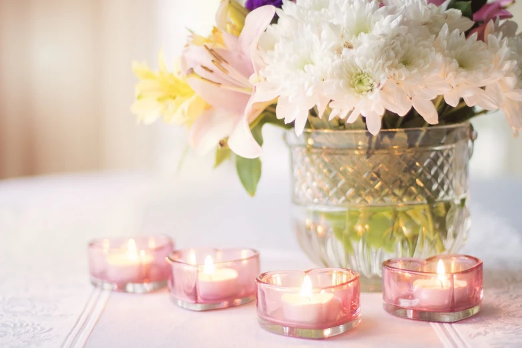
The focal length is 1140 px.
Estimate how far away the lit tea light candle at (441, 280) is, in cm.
82.4
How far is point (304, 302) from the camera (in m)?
0.798
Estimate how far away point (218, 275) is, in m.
0.878
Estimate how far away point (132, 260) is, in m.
0.942
